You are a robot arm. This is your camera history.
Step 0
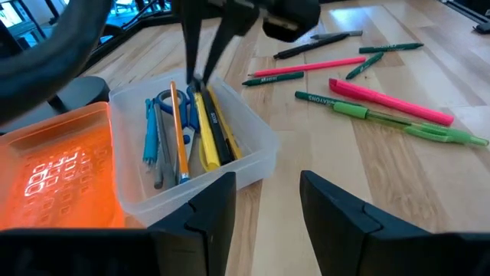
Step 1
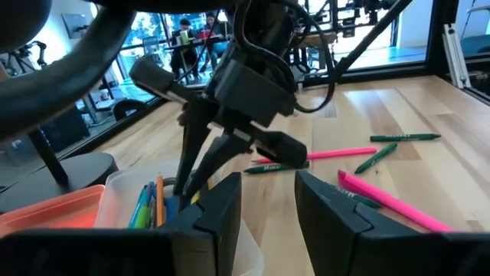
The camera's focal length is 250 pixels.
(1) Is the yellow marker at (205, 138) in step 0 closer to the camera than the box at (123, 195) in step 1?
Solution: yep
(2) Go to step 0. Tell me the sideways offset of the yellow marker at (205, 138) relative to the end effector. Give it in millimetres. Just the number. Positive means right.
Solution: -52
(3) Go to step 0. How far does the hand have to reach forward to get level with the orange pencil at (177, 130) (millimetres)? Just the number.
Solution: 151
